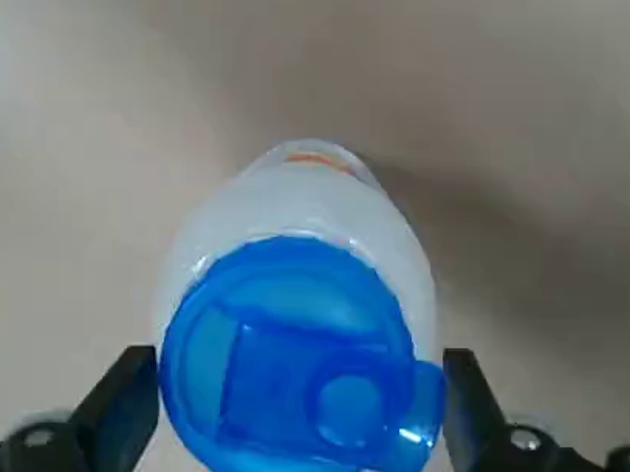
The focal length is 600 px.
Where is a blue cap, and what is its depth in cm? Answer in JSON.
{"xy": [294, 386], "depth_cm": 13.3}
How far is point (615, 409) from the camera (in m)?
0.402
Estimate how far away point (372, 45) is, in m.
0.375
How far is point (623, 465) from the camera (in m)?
0.095
